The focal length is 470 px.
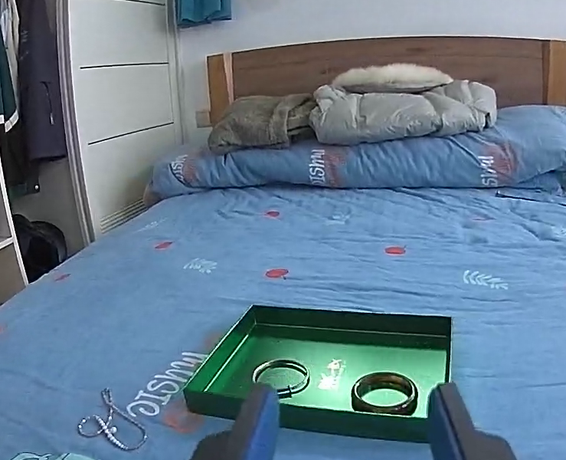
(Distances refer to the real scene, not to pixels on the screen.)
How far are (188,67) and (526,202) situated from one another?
1.653 m

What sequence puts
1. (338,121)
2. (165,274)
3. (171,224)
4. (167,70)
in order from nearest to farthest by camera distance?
1. (165,274)
2. (171,224)
3. (338,121)
4. (167,70)

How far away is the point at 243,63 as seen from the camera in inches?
79.53

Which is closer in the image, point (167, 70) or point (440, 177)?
point (440, 177)

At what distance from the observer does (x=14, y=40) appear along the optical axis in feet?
4.648

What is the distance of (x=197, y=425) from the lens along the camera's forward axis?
1.626 ft

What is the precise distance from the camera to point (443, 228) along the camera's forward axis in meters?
1.061

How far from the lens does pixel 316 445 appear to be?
44.4 cm

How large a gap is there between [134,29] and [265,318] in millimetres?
1675

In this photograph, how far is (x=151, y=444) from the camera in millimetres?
473

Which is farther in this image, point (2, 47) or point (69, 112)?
point (69, 112)

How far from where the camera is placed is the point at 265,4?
76.55 inches

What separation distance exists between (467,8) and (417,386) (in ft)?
5.523

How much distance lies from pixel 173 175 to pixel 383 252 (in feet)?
3.166

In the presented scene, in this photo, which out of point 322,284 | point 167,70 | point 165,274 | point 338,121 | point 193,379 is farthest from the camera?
point 167,70

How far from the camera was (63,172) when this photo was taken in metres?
1.688

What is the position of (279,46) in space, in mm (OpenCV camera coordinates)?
(-36, -799, 1946)

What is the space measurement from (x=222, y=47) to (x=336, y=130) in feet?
3.038

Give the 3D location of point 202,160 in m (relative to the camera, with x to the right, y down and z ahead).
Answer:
(-0.289, -0.247, 1.649)

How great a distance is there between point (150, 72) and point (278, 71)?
58.8 centimetres

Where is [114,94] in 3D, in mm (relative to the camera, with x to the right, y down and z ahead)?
(-704, -558, 1800)

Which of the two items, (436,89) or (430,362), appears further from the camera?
(436,89)

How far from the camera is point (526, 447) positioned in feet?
1.276
